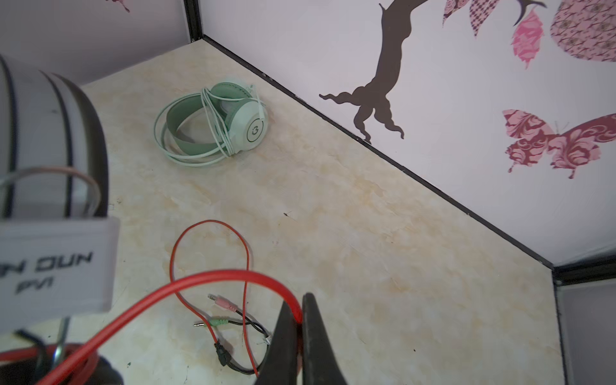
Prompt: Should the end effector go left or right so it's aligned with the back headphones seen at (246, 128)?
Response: left

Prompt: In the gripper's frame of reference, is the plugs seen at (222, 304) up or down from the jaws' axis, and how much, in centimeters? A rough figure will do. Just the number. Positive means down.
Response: 22

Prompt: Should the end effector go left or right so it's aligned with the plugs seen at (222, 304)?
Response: left

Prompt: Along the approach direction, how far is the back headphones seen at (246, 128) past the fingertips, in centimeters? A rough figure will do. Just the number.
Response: 37

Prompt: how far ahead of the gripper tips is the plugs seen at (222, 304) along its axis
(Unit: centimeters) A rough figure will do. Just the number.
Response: 16

